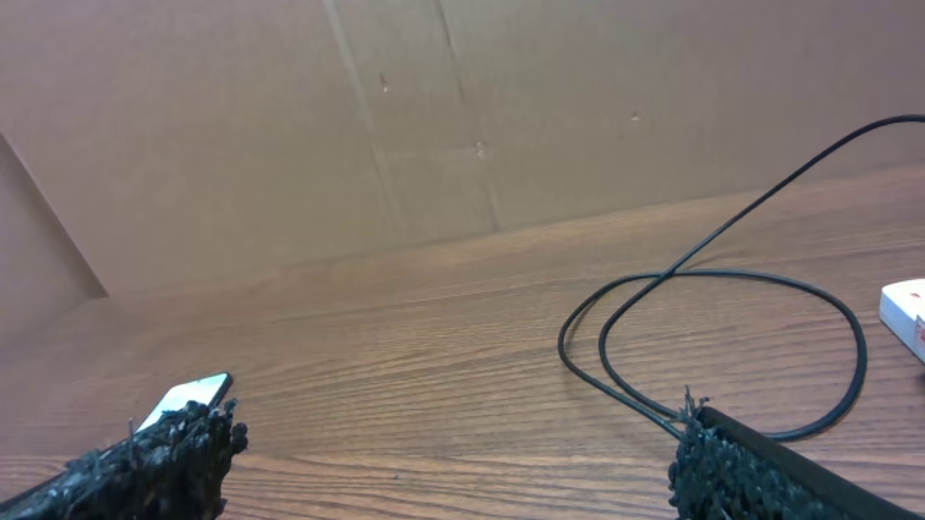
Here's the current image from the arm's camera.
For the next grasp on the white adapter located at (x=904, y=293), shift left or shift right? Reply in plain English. The side of the gripper that the white adapter located at (x=904, y=293) is on is the right.
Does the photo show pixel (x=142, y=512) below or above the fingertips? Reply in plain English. Pixel (x=142, y=512) appears below the fingertips in the photo.
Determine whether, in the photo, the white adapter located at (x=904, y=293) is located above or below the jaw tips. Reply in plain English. The white adapter located at (x=904, y=293) appears above the jaw tips in the photo.
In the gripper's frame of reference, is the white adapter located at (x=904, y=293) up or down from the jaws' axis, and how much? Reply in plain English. The up/down move of the end effector in its own frame that lines it up with the white adapter located at (x=904, y=293) is 0.073 meters down.
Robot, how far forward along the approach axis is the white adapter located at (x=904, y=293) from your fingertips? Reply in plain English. To be level with the white adapter located at (x=904, y=293), the gripper must still advance 0.192 meters.
